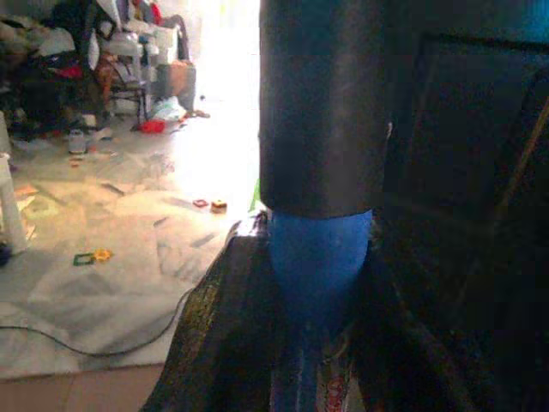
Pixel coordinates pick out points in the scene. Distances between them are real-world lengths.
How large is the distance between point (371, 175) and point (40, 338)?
123.7cm

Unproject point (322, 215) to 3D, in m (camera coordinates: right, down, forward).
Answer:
(0.008, 0.002, 0.061)

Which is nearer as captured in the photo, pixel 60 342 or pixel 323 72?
pixel 323 72

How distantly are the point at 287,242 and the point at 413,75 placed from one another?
0.73 meters

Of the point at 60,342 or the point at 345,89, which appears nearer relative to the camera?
the point at 345,89

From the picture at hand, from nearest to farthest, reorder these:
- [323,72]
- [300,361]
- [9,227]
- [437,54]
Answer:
1. [323,72]
2. [300,361]
3. [437,54]
4. [9,227]

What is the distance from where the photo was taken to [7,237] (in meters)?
1.28

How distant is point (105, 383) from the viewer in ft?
2.98

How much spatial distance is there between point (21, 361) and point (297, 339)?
1172mm

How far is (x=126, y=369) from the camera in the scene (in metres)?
0.95

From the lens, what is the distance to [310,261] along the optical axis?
66mm

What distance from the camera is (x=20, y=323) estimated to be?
104.1cm

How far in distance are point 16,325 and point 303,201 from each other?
1296mm

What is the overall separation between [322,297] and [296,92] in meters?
0.04

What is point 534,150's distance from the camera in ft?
2.02

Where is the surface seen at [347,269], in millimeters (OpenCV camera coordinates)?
(14, 13, 68)

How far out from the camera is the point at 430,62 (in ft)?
2.21

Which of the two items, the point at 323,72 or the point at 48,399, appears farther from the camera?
the point at 48,399

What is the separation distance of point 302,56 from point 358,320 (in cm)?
5.5

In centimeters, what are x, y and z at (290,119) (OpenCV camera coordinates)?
(0.3, -1.4, 6.1)

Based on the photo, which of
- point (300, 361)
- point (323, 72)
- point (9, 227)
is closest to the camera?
point (323, 72)

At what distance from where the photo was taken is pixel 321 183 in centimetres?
6.0

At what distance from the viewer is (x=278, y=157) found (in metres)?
0.06
